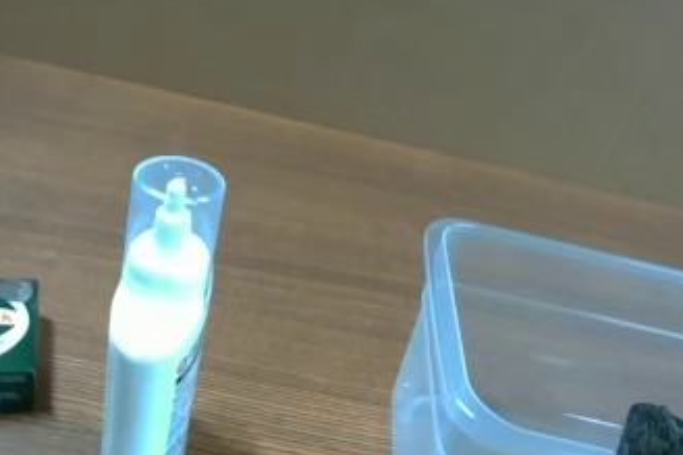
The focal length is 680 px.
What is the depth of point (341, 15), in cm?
56.3
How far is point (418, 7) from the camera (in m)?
0.555
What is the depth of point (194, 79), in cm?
60.2
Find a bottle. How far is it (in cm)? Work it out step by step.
Position in the image: (160, 300)
Opposite edges: (109, 330), (200, 345)
Apparent span = √((200 − 109)² + (345 − 330)²) = 92 px
Real span ≈ 2.9 cm
Distance = focal length × real span ÷ apparent span = 680 × 2.9 ÷ 92 = 21.4 cm
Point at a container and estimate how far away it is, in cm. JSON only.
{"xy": [567, 333], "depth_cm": 32.9}
